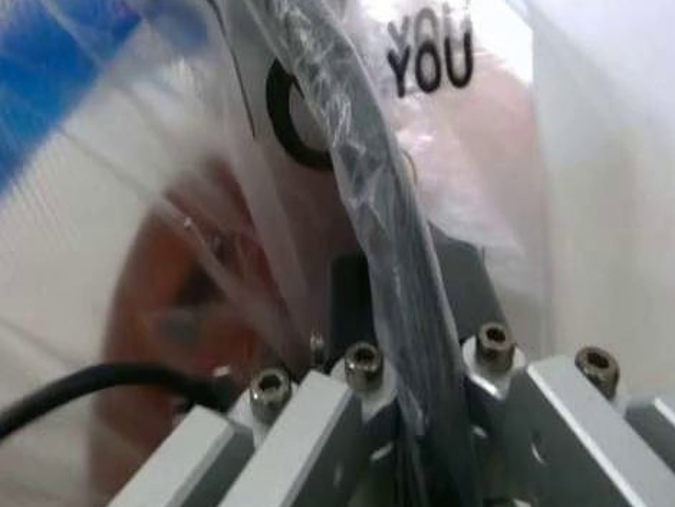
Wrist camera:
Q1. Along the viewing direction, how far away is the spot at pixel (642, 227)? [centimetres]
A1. It's about 39 centimetres away.

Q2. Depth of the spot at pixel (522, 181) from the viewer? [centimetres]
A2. Roughly 34 centimetres.

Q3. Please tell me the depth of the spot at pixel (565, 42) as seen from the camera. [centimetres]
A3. 38 centimetres or so.

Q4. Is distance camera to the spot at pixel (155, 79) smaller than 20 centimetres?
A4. Yes

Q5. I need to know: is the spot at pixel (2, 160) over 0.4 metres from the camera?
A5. No

